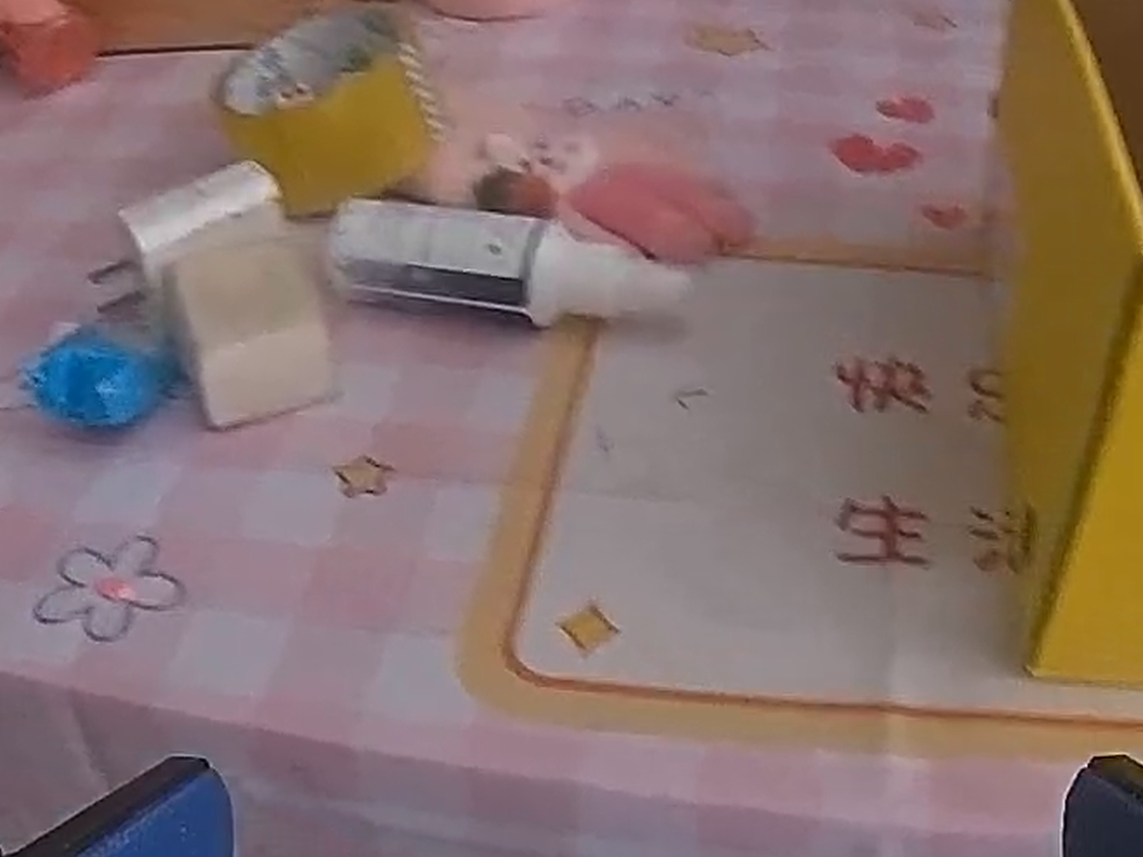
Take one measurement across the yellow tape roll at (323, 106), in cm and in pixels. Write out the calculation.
True span ≈ 7.3 cm
Edge pixels: (242, 157), (422, 67)
Apparent span = √((422 − 242)² + (157 − 67)²) = 201 px
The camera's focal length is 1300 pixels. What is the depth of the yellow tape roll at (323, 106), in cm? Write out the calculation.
Depth = focal length × true span ÷ apparent span = 1300 × 7.3 ÷ 201 = 47.2 cm
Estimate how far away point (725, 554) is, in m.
0.33
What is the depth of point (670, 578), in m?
0.33
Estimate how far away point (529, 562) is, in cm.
33.2
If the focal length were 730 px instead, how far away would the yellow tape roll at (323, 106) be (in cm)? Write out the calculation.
Depth = focal length × true span ÷ apparent span = 730 × 7.3 ÷ 201 = 26.5 cm
